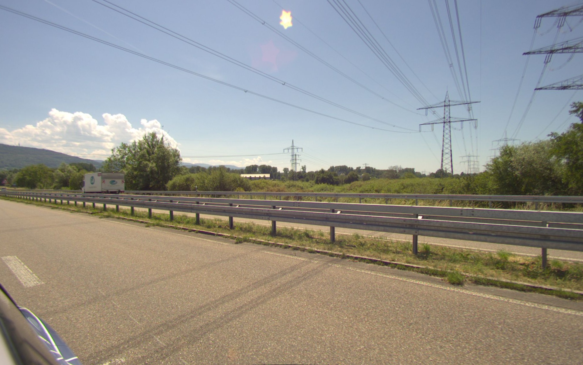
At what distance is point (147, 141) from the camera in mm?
64581

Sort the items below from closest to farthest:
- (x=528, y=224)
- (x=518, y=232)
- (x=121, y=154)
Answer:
(x=518, y=232) < (x=528, y=224) < (x=121, y=154)

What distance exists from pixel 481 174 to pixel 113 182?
41.2m

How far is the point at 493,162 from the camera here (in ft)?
103

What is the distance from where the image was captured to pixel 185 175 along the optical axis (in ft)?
216

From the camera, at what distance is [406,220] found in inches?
230

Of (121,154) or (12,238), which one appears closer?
(12,238)

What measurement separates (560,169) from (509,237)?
28.9 m

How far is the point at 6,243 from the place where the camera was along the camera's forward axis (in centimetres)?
806

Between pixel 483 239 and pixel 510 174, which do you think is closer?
pixel 483 239

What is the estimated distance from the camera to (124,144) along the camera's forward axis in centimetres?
7377

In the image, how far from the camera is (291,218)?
7.82 meters

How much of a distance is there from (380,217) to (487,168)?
31.7 metres

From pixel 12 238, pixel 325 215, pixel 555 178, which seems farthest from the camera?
pixel 555 178

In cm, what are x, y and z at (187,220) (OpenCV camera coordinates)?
(-387, 147, 1184)

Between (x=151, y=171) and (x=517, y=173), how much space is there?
5764 cm

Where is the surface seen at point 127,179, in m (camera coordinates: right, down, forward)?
(-18.92, -0.26, 35.89)

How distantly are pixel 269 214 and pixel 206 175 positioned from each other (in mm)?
44370

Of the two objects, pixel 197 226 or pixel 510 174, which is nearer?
pixel 197 226

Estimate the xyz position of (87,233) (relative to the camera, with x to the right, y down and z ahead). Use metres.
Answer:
(-6.44, 1.63, 9.81)

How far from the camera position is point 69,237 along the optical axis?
897 cm

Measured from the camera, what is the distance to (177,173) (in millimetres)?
64565

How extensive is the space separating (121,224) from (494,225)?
12055 millimetres
